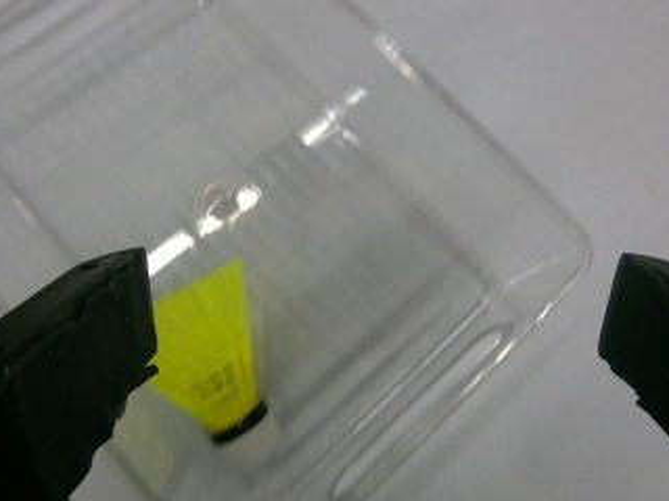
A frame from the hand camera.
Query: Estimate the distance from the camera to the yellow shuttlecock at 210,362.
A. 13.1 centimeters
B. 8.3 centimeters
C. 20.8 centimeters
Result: C
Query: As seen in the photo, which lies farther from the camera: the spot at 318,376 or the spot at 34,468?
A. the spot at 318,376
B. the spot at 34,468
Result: A
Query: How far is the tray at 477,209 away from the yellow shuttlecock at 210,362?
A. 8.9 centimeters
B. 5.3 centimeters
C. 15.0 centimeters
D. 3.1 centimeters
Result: C
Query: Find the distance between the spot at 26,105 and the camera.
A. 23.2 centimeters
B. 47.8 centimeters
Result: A
